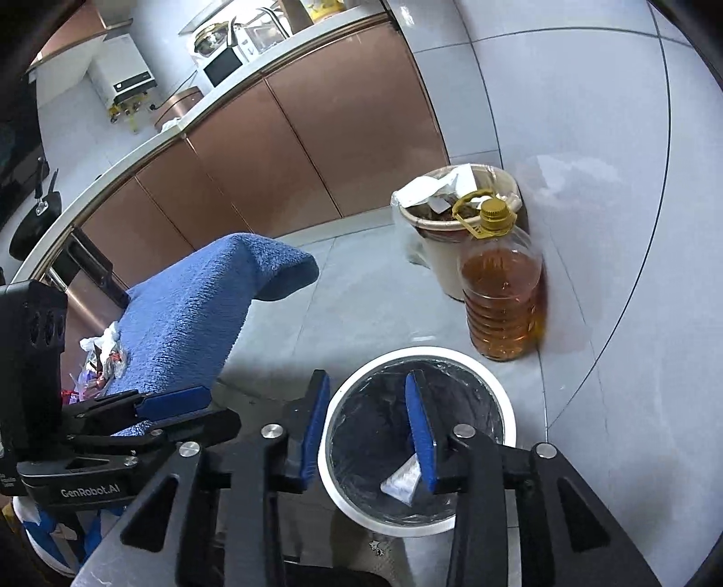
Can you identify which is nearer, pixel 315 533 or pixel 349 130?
pixel 315 533

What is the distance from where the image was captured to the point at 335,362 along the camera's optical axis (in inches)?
29.51

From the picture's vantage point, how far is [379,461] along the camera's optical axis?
401mm

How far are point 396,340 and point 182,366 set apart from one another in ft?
1.794

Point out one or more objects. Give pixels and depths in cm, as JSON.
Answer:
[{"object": "blue cloth", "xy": [190, 307], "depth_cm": 27.9}]

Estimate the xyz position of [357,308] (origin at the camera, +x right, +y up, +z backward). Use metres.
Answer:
(-0.029, -0.004, -0.848)

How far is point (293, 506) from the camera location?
508 millimetres

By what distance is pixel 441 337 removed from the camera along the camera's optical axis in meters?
0.673

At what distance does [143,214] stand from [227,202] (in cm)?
42.4

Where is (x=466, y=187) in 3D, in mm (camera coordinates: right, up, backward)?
(236, 284, -589)

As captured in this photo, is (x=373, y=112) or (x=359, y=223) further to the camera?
(x=359, y=223)

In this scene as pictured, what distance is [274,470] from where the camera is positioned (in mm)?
62

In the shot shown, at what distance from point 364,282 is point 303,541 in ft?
2.521

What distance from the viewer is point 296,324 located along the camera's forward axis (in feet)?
2.988

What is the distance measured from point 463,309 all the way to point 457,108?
51.8 cm

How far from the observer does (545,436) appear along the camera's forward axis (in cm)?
42.3

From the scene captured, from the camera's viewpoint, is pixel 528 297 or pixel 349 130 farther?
pixel 349 130

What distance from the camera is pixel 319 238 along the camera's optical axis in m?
1.157
